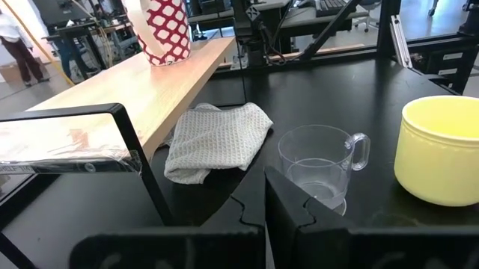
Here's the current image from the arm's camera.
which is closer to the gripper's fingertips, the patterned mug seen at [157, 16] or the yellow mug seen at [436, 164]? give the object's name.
yellow mug
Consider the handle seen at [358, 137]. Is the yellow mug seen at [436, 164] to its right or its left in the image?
right
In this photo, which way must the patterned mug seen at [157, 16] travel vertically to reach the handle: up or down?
down
